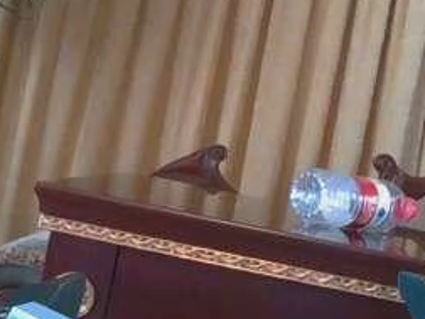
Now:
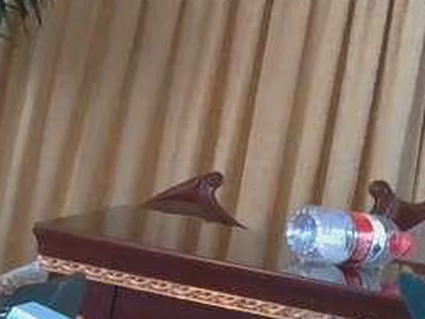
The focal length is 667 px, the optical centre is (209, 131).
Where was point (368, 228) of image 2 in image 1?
[373, 193]
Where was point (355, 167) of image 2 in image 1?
[359, 142]
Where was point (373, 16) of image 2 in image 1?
out of view
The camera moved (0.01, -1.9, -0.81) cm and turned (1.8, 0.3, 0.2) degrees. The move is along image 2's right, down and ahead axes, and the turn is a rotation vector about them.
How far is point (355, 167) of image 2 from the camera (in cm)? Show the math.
Same point in image 1: (359, 142)
Lens distortion: small
Corrected for the turn = (359, 142) rotated by (-1.8, -0.3, -0.2) degrees = (356, 162)
Shift in y = 162 - 167 = -5 px, too small to triangulate
Depth ≈ 268.6 cm
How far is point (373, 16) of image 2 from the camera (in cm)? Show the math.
Same point in image 1: out of view, so can't triangulate
Depth ≈ 274.4 cm
